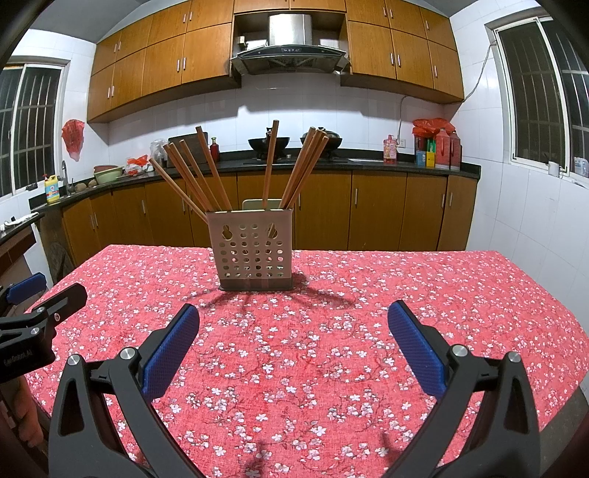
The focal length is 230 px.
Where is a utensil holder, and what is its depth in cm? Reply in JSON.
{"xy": [252, 243], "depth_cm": 34.7}
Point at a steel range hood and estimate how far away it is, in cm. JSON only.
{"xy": [291, 50], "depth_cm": 120.9}
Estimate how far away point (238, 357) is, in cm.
24.5
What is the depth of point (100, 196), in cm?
129.3
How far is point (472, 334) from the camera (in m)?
0.24
